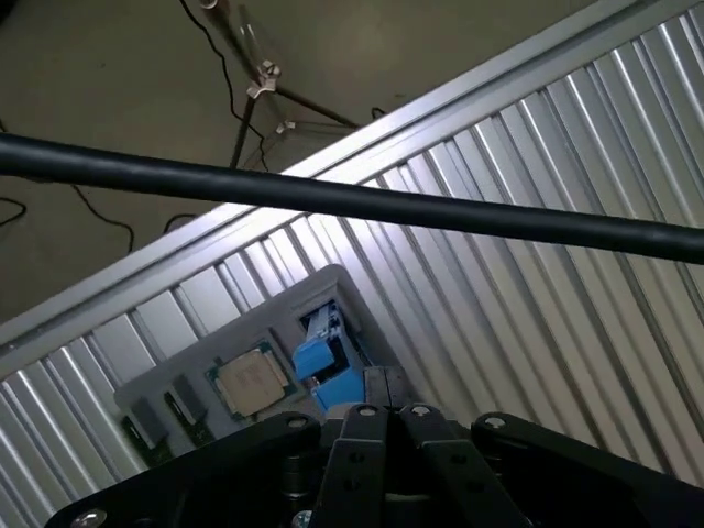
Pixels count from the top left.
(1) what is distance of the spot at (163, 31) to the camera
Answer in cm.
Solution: 116.3 cm.
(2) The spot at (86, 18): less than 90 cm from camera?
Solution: No.
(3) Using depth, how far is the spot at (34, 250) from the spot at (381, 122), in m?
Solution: 1.217 m.
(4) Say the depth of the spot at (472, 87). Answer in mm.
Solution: 326 mm.
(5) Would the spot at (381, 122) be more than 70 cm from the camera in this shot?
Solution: No.
